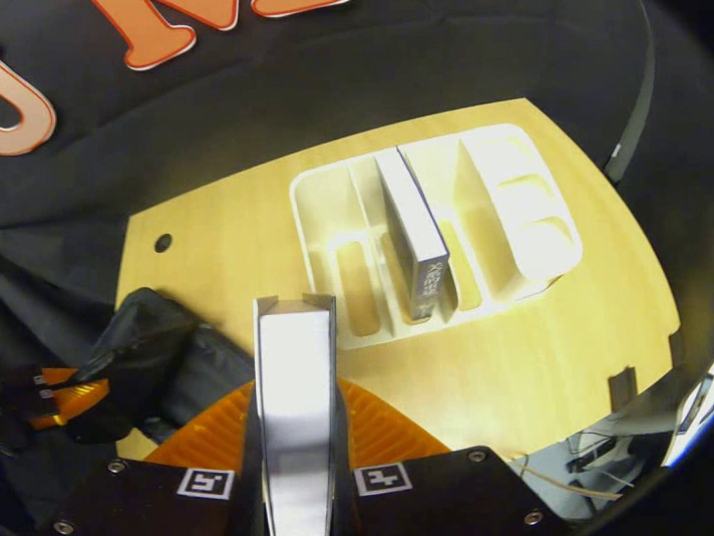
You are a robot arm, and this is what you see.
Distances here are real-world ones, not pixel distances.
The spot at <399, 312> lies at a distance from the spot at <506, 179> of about 269 millimetres.
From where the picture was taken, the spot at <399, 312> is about 489 millimetres away.
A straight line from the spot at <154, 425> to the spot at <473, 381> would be 517 millimetres long.
